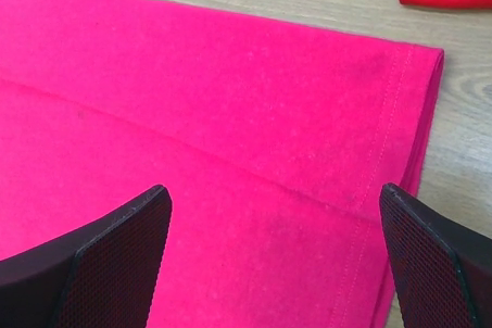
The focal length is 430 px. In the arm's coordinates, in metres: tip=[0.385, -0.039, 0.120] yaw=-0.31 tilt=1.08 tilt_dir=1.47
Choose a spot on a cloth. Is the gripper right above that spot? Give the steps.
Cloth: at (85, 98)
Going straight down, the gripper lands at: (345, 200)
Error right in the picture: about -0.204 m
Error up in the picture: about 0.082 m
Picture right, in the arm's axes = (cos(yaw), sin(yaw)) = (cos(-0.31), sin(-0.31)) = (0.952, -0.305)
Picture up, in the arm's axes = (-sin(yaw), cos(yaw)) = (0.305, 0.952)
Move = error right * picture right + error up * picture up = -0.204 * (0.952, -0.305) + 0.082 * (0.305, 0.952) = (-0.169, 0.140) m
Goal = tip + move = (0.385, -0.039) + (-0.169, 0.140) = (0.216, 0.101) m
Length of the move = sqrt((-0.169)^2 + 0.140^2) = 0.219 m
Lined up (within 0.02 m)? 0.219 >= 0.02, so no
